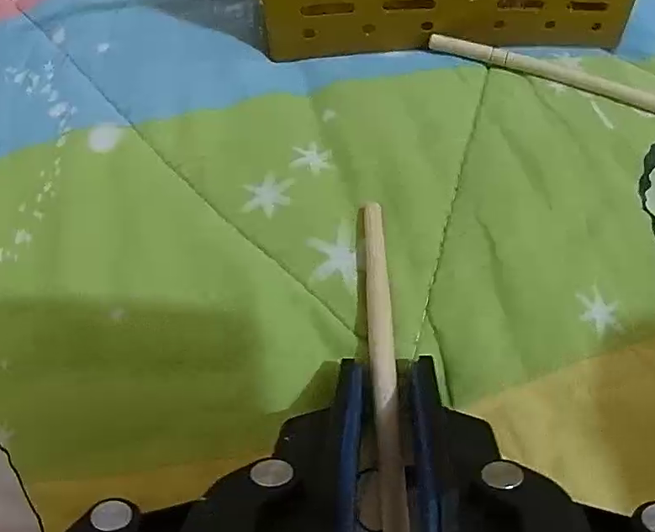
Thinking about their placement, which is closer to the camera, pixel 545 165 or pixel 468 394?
pixel 468 394

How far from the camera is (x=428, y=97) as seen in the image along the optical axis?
0.555 feet

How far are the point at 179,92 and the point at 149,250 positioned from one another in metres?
0.07

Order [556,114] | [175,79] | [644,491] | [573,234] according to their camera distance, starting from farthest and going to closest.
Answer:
[175,79] > [556,114] > [573,234] > [644,491]

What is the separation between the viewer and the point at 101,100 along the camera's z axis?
178 mm

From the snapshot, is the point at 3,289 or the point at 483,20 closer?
the point at 3,289

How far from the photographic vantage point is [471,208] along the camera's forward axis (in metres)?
0.14

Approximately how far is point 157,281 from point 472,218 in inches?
3.54

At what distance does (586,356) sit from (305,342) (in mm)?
71

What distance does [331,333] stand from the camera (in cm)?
12.9

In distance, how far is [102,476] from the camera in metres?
0.12

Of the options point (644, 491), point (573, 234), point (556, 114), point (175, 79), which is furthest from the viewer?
point (175, 79)

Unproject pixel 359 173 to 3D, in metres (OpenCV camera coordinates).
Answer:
(0.009, -0.028, 0.154)

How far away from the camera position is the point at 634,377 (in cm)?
11.4

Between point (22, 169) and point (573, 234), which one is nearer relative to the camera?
point (573, 234)

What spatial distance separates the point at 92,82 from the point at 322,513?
0.18 meters

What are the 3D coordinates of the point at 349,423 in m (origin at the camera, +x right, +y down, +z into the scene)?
(0.004, 0.029, 0.094)

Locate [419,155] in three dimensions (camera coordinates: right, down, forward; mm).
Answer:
(28, -34, 155)

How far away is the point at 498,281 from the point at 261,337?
6.3 cm

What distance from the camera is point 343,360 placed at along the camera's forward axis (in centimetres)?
12.0

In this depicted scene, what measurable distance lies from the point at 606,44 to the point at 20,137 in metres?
0.24

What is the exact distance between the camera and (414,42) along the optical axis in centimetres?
18.5

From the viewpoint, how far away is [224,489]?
0.07 m
